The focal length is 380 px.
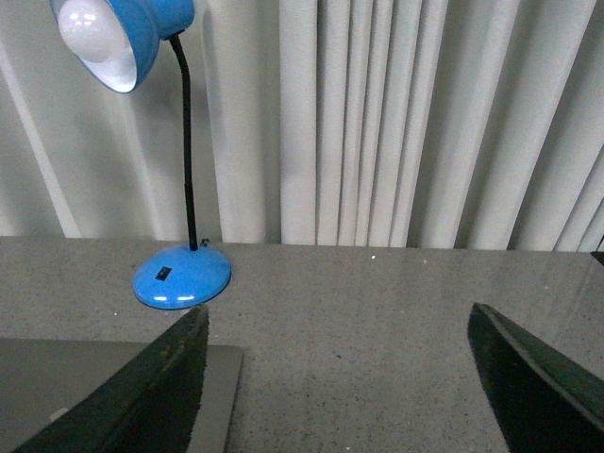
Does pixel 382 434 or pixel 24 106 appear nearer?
pixel 382 434

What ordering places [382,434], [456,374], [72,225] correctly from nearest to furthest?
[382,434], [456,374], [72,225]

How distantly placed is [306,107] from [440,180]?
247mm

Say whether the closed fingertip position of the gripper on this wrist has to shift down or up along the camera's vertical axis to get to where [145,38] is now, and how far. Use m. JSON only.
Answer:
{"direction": "up", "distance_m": 0.207}

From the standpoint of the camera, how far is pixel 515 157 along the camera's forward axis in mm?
548

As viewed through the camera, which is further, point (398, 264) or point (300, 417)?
point (398, 264)

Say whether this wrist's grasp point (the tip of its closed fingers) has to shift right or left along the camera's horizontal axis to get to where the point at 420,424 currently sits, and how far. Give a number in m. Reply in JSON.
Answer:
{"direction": "right", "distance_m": 0.107}

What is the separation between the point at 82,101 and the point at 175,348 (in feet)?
1.981

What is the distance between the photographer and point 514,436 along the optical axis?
0.082 m

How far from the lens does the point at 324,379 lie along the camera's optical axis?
40.7 cm

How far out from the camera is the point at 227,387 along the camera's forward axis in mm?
388

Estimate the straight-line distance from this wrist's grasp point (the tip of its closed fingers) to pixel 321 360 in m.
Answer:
0.355

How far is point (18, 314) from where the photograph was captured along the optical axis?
1.613 feet

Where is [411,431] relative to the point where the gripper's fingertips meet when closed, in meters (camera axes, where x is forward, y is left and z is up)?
(0.257, -0.097, -0.170)

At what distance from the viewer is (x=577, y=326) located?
48.0cm

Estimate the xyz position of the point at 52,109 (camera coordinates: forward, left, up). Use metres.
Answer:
(0.535, 0.360, 0.176)

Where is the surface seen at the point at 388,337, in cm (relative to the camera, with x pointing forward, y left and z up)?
(46.3, -10.6, -13.1)

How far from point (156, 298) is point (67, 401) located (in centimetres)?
15.6

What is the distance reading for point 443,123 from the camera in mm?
551

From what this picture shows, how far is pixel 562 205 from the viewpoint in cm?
58.4

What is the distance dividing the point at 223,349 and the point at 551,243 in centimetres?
56.1

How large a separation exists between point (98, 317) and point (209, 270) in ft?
0.504

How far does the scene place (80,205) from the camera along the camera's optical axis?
24.75 inches

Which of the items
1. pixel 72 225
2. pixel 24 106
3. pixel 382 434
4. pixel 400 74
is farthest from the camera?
pixel 72 225

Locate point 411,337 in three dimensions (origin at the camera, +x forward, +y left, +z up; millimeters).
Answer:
(463, -135, -131)

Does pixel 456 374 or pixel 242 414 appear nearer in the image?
pixel 242 414

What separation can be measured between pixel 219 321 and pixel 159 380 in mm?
432
